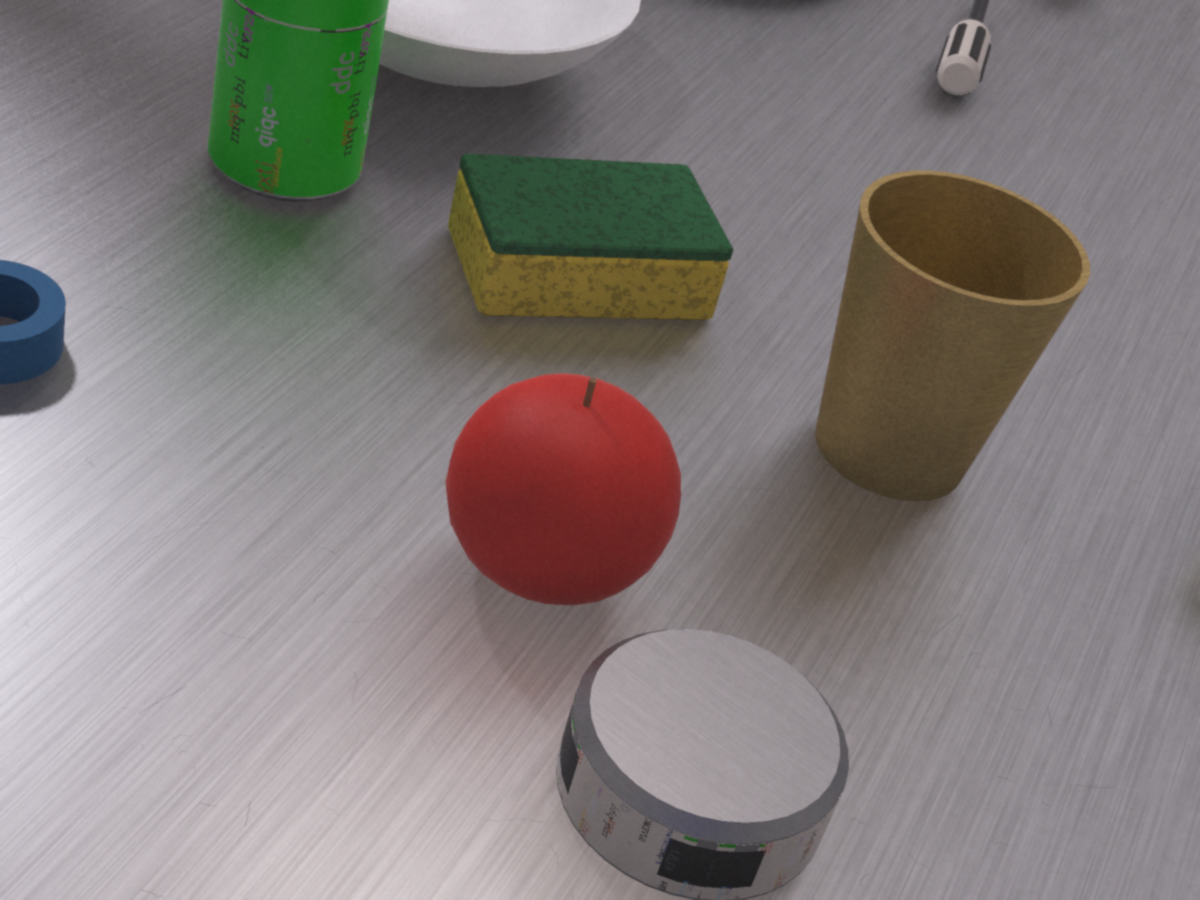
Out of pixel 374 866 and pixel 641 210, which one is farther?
pixel 641 210

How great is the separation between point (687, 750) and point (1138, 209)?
0.520m

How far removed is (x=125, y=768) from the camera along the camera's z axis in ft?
1.811

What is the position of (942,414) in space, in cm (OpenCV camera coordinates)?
(12.6, -1.3, 69.9)

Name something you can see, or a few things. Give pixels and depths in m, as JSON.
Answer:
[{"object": "can", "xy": [700, 764], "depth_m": 0.554}, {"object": "sponge", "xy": [587, 238], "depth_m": 0.760}]

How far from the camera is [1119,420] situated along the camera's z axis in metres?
0.809

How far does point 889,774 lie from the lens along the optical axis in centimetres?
61.7

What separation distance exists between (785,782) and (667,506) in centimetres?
10.5

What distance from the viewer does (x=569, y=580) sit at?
0.609 metres

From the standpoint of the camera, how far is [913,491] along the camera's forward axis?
2.391 feet

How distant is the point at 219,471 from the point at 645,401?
0.572ft

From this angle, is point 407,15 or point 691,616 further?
point 407,15

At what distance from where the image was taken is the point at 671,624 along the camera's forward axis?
2.132 feet

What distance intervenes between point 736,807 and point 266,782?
5.43 inches

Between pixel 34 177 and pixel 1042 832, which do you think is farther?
pixel 34 177

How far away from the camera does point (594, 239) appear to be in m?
0.760

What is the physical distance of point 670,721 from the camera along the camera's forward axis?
1.852 feet

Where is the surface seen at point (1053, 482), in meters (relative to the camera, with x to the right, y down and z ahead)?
(0.182, 0.013, 0.763)
